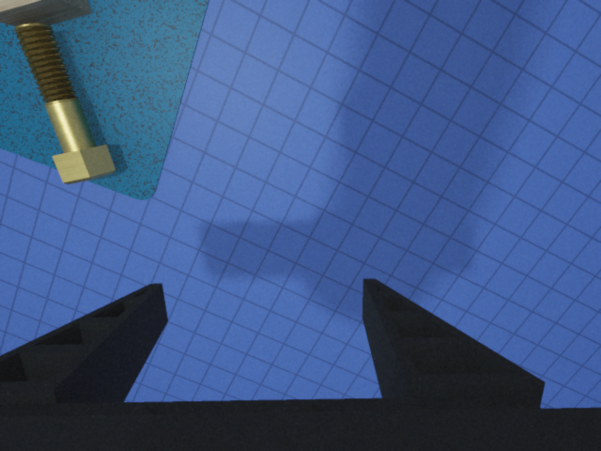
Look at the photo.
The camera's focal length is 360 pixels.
1. please estimate depth for the bolt @ (63, 107)
8.7 inches.
2. Need depth of the spot at pixel (451, 254) from the camera.
10.9 inches.
3. Please compare the spot at pixel (179, 324) and the spot at pixel (406, 8) and say which is nearer to the camera.
The spot at pixel (406, 8).
4. From this vantage point, how far off is the spot at pixel (167, 280)?
11.2 inches.
5. Camera distance of the spot at pixel (592, 405)?
12.6 inches.
6. Which object has the greater depth, the spot at pixel (167, 35) or the spot at pixel (320, 281)?
The spot at pixel (320, 281).
